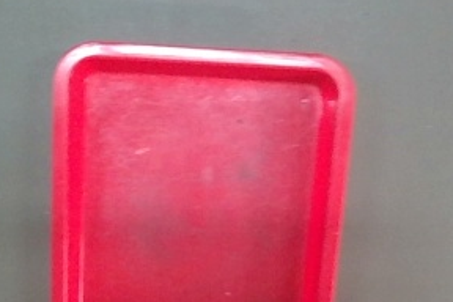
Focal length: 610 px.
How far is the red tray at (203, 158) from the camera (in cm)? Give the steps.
Physical size ≈ 26.2 cm
Edges: (54, 216), (338, 233)
Size in pixels = √((338 - 54)² + (233 - 216)²) = 285 px
Depth = focal length × physical size / size in pixels = 610 × 26.2 / 285 = 56.1 cm
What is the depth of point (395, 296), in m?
0.60
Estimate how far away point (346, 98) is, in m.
0.54
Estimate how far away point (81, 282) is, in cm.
59.9
